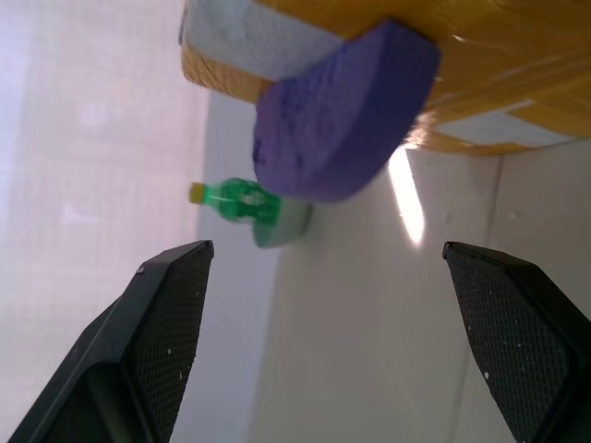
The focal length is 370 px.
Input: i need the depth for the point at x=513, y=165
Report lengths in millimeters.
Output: Close to 210mm.
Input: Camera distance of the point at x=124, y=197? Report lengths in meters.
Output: 0.710m from the camera.
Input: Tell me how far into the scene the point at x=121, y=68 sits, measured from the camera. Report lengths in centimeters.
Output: About 69.0cm from the camera.
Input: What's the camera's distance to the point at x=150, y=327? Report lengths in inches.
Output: It's about 2.6in away.
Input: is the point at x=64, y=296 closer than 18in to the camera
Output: no
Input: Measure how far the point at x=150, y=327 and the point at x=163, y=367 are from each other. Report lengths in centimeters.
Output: ~1.0cm
